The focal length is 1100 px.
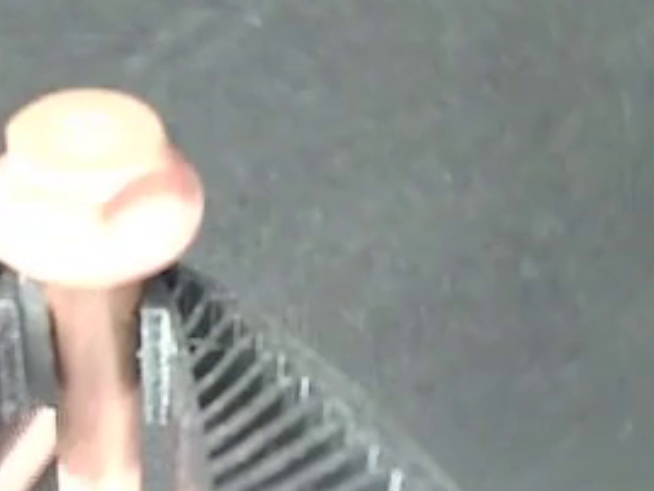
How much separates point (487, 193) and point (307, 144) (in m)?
0.034

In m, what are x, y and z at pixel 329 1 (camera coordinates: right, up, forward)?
(0.001, 0.042, 0.190)

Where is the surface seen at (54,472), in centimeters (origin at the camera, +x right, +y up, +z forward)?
(-5.5, -4.6, 22.5)

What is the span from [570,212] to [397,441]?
0.384 feet

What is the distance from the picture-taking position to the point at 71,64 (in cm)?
19.1

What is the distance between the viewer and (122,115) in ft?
0.379

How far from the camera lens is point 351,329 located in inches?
8.52

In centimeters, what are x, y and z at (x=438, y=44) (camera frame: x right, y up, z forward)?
(2.0, 3.5, 19.5)

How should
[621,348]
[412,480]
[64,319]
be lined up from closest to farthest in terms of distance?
[412,480], [64,319], [621,348]

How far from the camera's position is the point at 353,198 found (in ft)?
0.674

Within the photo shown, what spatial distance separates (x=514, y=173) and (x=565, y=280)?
0.024m

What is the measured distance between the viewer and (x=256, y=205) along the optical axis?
204 millimetres

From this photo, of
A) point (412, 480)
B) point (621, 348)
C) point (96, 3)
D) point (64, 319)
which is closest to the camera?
point (412, 480)

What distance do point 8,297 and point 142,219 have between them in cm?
1.8

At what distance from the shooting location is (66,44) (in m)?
0.189

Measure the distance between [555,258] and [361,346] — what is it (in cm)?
4.0

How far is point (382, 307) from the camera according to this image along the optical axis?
21.5 cm

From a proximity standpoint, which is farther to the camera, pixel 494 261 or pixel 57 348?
pixel 494 261

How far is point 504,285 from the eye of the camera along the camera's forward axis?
0.215 m

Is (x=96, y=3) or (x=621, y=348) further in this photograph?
(x=621, y=348)

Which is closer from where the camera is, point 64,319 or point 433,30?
point 64,319

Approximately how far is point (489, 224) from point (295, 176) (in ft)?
0.121

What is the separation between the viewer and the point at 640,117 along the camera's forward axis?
20.4cm
